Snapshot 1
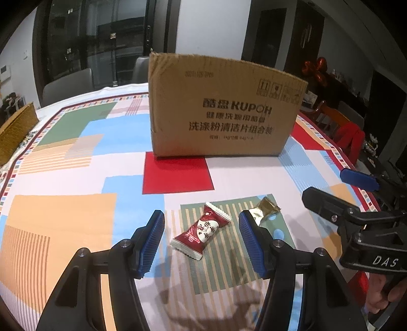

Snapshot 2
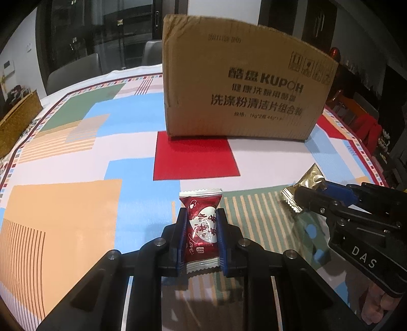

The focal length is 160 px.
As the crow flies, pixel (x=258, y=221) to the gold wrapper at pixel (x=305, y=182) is 6.0 centimeters.
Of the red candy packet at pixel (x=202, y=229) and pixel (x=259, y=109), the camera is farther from pixel (x=259, y=109).
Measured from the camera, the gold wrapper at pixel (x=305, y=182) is 12.6 centimeters away.
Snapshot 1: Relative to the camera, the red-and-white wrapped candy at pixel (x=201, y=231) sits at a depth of 14.8 centimeters.
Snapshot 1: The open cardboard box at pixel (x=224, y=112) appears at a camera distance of 19.3 centimeters.
